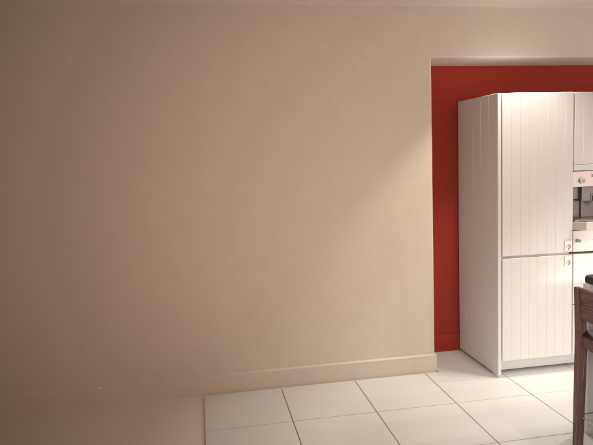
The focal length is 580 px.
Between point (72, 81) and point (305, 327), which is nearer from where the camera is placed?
point (72, 81)

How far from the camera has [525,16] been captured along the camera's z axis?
4708mm

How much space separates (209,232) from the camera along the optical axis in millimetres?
4472

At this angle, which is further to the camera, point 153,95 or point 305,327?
point 305,327

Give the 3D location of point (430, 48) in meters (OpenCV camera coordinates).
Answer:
(1.07, -1.40, 4.60)

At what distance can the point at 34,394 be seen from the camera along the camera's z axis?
4.36 meters

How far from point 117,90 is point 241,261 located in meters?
1.58

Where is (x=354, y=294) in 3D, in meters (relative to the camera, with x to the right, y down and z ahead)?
(0.48, 0.58, 4.72)

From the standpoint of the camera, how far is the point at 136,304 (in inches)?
175

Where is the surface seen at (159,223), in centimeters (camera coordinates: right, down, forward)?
(-104, 1, 440)

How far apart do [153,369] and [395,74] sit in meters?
2.98

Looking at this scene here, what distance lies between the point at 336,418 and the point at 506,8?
3488 mm

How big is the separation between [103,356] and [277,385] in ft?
4.48

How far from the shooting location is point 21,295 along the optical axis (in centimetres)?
429

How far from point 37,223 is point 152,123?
1107mm

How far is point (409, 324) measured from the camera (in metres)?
4.83

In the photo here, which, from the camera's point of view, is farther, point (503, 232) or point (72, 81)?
point (503, 232)

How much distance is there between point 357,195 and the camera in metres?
4.63

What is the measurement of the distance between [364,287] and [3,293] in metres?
2.73

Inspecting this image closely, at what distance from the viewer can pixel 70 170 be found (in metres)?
4.26

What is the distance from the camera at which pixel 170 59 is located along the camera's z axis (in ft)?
14.1
